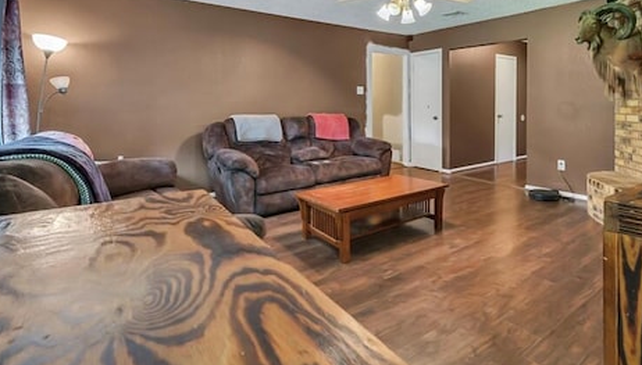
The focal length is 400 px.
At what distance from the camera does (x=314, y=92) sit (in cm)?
541

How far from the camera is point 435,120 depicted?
6109mm

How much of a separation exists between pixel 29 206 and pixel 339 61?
4682 millimetres

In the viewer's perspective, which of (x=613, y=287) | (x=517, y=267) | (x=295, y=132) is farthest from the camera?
(x=295, y=132)

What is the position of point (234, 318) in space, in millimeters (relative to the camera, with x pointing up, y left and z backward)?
(-166, 104, -523)

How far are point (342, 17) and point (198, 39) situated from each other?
5.85ft

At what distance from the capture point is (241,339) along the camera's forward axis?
48 centimetres

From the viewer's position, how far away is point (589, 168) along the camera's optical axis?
4139 mm

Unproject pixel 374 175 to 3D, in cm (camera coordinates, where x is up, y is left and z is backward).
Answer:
(9, -64, -465)

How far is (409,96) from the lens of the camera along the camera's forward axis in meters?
6.43

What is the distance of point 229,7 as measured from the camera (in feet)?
15.1

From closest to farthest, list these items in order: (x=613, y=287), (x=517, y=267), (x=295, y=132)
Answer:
(x=613, y=287) → (x=517, y=267) → (x=295, y=132)

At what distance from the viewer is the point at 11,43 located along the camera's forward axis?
10.5 ft

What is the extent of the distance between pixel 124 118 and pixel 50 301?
13.4 feet

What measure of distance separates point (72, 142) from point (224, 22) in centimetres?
250

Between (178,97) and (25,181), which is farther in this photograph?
(178,97)

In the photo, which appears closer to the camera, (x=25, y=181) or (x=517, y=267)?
(x=25, y=181)

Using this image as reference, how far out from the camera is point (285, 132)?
4874 millimetres

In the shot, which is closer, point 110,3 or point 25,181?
point 25,181

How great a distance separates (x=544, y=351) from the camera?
5.67 ft

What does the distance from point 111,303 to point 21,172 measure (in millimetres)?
1453

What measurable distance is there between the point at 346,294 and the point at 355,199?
2.76 ft

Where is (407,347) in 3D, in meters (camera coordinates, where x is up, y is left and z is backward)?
(-0.74, -0.40, -1.83)
